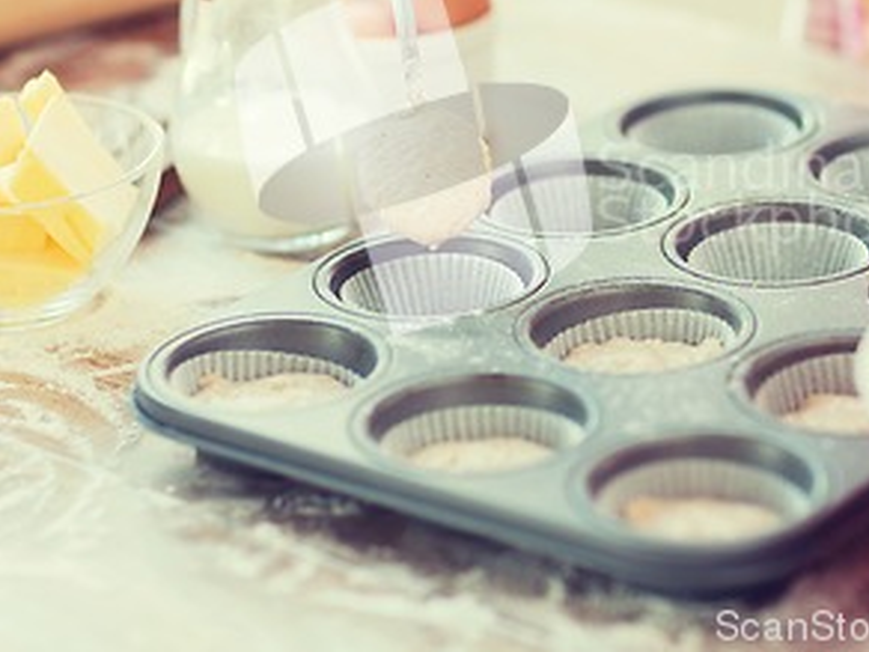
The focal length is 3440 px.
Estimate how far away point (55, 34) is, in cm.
150.3
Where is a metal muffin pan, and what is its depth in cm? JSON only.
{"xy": [644, 331], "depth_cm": 117.1}
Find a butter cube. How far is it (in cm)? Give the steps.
Location: (72, 177)
Edges: (46, 105), (96, 251)
Size in pixels = √((96 - 46)² + (251 - 105)²) = 154 px
True size ≈ 5.4 cm
Distance = focal length × true size / size in pixels = 3440 × 5.4 / 154 = 120.6 cm
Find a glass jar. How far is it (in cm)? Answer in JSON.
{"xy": [263, 69], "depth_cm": 128.9}
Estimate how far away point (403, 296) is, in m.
1.215
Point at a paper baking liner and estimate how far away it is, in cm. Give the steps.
Location: (706, 480)
Edges: (590, 480), (813, 483)
Size in pixels = √((813 - 590)² + (483 - 480)²) = 223 px
True size ≈ 6.9 cm
Distance = focal length × true size / size in pixels = 3440 × 6.9 / 223 = 106.4 cm
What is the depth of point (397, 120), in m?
1.246
